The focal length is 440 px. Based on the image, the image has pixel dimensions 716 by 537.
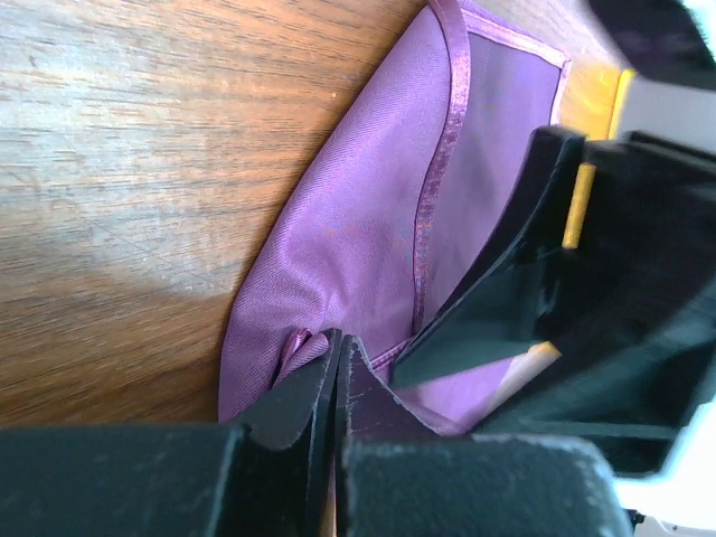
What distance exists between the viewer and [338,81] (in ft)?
0.431

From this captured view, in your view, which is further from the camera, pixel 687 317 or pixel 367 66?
pixel 367 66

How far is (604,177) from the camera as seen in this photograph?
0.511 ft

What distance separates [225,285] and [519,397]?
3.77 inches

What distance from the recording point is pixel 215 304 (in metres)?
0.113

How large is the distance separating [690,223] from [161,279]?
13.5cm

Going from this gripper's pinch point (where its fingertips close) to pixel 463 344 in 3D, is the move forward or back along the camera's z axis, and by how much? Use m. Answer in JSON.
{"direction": "forward", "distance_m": 0.040}

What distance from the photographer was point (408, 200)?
0.580 feet

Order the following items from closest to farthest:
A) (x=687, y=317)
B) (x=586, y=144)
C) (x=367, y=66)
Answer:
(x=687, y=317)
(x=367, y=66)
(x=586, y=144)

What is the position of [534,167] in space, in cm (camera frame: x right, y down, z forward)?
(6.6, -4.1, 17.0)

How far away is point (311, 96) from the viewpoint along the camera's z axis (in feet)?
0.408

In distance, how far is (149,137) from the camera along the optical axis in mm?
90

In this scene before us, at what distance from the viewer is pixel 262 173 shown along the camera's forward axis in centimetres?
11.6

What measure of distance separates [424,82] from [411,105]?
11 mm

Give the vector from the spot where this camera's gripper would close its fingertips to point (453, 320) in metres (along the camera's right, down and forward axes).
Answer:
(0.045, -0.004, 0.033)

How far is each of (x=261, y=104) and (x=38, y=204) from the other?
2.19 inches

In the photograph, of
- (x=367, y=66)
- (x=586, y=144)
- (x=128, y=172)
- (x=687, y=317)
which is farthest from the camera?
(x=586, y=144)

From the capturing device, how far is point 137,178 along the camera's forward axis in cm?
9.0

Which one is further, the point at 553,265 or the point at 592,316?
the point at 553,265

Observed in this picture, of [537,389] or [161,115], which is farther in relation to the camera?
[537,389]

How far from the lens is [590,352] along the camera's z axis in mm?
130

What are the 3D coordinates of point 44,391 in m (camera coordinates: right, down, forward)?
(-0.063, 0.023, 0.085)

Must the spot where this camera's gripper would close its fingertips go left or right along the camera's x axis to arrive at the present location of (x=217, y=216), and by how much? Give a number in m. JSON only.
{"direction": "left", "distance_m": 0.028}

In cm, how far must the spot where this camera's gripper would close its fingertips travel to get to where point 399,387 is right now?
5.7

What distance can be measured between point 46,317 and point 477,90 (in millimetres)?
190

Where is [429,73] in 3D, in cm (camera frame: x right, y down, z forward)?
(2.3, -7.2, 15.8)
